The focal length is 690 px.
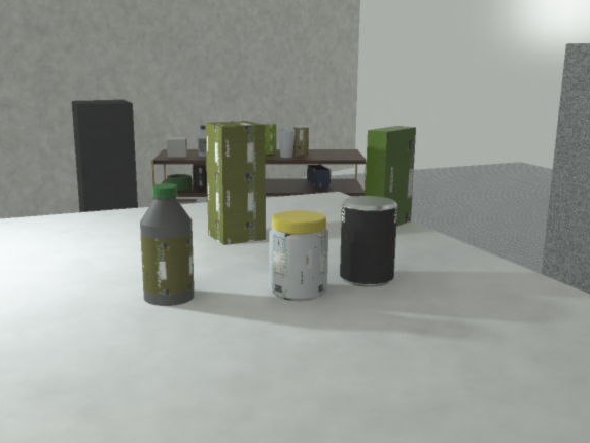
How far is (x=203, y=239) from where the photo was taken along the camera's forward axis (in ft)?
3.752

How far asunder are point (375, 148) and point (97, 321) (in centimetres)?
58.7

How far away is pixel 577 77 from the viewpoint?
2290 millimetres

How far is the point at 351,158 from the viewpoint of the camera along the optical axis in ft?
9.256

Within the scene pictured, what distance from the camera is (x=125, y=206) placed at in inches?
95.71

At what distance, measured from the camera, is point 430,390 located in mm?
644

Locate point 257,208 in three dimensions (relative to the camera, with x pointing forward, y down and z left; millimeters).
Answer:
(1125, -21, 60)

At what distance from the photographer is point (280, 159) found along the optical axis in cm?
278.4

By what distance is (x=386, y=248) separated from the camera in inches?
35.95

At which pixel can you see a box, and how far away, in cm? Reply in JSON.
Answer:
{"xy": [391, 167], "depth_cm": 119.4}

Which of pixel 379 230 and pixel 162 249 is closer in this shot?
pixel 162 249

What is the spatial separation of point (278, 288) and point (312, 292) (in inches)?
1.69

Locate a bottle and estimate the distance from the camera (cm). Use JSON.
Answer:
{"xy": [167, 249], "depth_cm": 82.8}

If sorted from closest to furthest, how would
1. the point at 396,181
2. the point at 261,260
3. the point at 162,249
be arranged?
1. the point at 162,249
2. the point at 261,260
3. the point at 396,181

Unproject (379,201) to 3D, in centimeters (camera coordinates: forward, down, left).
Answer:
(92.6, -2.7, -11.2)

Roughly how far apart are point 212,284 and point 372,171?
0.403 metres

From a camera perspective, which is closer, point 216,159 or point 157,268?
point 157,268

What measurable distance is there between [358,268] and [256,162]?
0.286 meters

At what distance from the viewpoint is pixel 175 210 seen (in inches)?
32.82

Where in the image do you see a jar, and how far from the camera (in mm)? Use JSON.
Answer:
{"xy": [298, 254], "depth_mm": 847}
